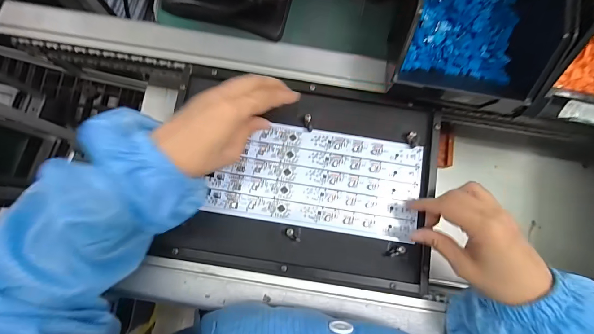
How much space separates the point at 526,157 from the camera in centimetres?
45.6

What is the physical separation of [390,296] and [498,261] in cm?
12.5

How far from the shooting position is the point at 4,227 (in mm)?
236

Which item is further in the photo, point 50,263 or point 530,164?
point 530,164

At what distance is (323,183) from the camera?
0.367 metres

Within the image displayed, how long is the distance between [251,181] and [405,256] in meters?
0.202

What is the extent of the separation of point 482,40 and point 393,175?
0.194 meters

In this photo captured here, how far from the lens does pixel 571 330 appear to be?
0.231 meters

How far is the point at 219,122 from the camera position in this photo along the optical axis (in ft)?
0.853

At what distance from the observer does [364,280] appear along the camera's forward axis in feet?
1.133

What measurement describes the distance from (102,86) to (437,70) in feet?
3.338

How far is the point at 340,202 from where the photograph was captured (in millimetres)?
363

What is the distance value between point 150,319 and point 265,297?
0.845m

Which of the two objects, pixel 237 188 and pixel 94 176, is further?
pixel 237 188

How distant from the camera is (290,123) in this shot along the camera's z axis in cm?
38.7

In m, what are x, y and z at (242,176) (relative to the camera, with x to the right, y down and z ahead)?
(-0.067, 0.011, 0.367)

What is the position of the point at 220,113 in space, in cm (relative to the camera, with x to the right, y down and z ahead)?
(-6.7, -4.6, 26.0)

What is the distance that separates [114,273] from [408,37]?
0.352 m

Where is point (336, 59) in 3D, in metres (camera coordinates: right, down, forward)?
(0.051, -0.137, 0.383)

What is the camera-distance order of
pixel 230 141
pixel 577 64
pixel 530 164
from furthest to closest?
pixel 530 164 > pixel 577 64 > pixel 230 141

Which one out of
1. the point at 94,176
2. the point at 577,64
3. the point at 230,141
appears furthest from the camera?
the point at 577,64

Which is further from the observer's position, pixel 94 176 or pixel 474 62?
pixel 474 62

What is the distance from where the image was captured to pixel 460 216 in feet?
0.916
